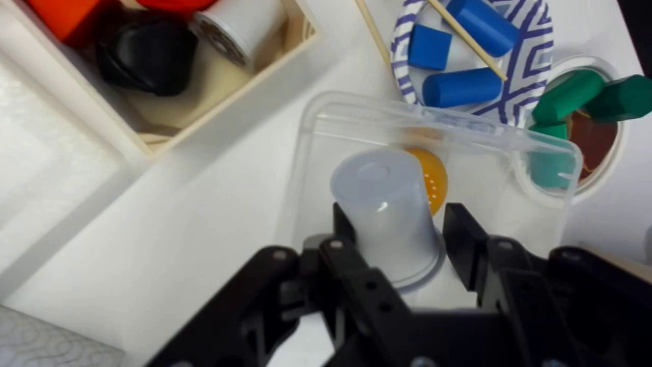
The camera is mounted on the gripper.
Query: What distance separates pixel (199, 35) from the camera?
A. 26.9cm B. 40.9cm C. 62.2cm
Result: A
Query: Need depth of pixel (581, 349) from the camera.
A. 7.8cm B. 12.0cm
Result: A
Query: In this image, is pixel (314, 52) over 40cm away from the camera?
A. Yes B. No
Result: B
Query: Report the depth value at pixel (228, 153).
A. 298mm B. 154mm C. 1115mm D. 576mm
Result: A
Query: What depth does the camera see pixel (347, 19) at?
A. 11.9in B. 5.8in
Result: A
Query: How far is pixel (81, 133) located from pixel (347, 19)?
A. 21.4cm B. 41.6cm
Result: A
